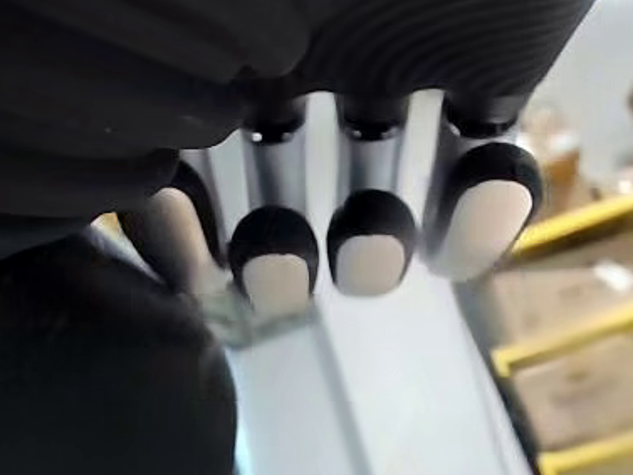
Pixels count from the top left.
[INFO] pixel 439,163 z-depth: 10.9 cm
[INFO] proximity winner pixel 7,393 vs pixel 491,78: pixel 7,393
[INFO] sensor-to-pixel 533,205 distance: 10.5 cm
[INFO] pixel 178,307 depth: 9.7 cm
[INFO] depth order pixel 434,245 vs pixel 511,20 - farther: pixel 434,245
